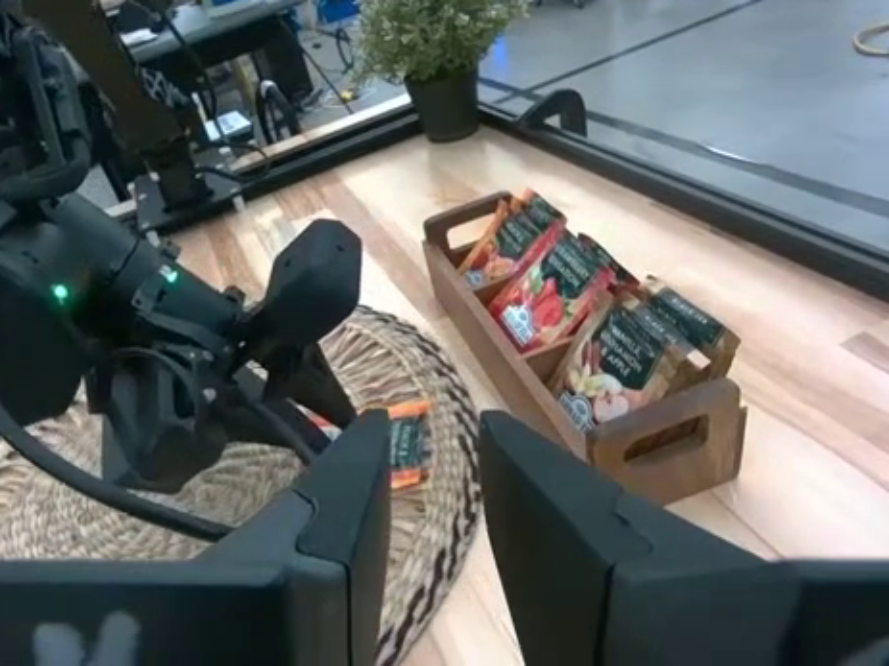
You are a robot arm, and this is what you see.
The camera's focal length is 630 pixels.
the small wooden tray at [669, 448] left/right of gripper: right
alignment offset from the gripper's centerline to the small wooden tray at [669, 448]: 4.8in to the right; 3.7in down
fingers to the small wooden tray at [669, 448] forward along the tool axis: 5.8in
